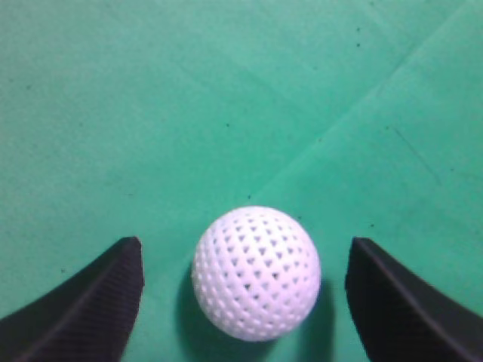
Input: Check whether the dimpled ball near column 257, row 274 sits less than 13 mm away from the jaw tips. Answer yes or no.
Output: No
